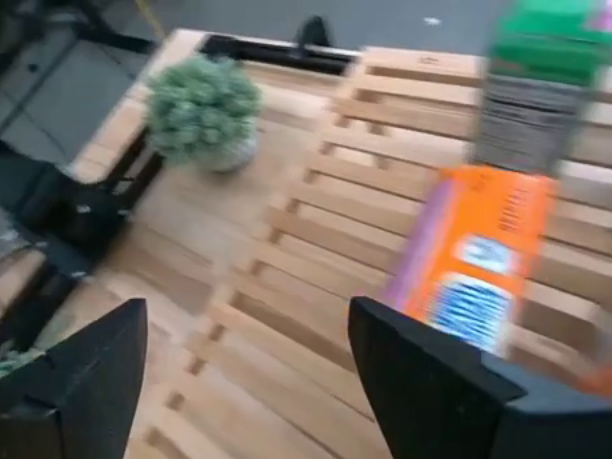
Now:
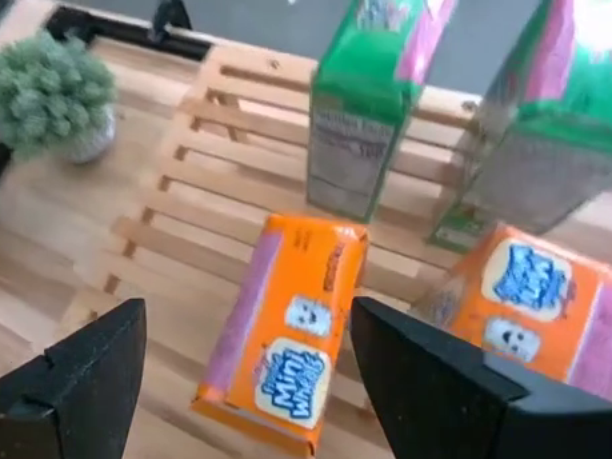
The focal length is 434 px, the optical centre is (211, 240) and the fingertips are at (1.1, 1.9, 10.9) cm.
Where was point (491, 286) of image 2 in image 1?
out of view
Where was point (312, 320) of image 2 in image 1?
[488, 258]
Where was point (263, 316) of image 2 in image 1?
[433, 254]
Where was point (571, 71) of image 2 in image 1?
out of view
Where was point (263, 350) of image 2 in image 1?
[433, 282]
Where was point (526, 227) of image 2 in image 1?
out of view
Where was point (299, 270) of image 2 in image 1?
[474, 211]
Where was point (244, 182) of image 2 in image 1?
[396, 174]
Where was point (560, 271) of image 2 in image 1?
out of view
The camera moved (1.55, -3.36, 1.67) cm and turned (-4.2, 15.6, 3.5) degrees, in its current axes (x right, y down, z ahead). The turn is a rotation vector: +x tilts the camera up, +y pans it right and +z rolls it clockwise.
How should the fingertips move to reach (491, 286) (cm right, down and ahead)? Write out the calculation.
Same point in image 1: out of view, so can't triangulate
Depth by eye ≈ 12.8 cm
Right of the camera = (x - centre x) * depth / focal length = (491 - 211) * 12.8 / 434 = 8.3 cm
Down from the camera = (y - centre y) * depth / focal length = (286 - 240) * 12.8 / 434 = 1.4 cm
Offset = (right, down, depth) - fingertips = (8.3, 1.4, 12.8) - (1.1, 1.9, 10.9) = (7.2, -0.5, 1.9) cm
Between the fingers? no
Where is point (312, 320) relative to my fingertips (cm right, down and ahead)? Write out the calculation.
Same point in image 1: (488, 258)
Lens distortion: small
Corrected for the turn = (488, 258) rotated by (4.2, -15.6, -3.5) degrees = (343, 214)
Parallax in y = 214 - 320 = -106 px
Pixels from centre = 214 - 240 = -26 px
Depth = (focal length * move down - pixels from centre * move ahead) / parallax = (434 * (-3.36) - (-26) * 1.67) / (-106) = (-1458.24 - (-43.42)) / (-106) = -1414.82 / (-106) = 13.3 cm
Right of the camera = (x - centre x) * depth / focal length = (312 - 211) * 13.3 / 434 = 3.1 cm
Down from the camera = (y - centre y) * depth / focal length = (320 - 240) * 13.3 / 434 = 2.5 cm
Offset = (right, down, depth) - fingertips = (3.1, 2.5, 13.3) - (1.1, 1.9, 10.9) = (2.0, 0.6, 2.4) cm
Between the fingers? no
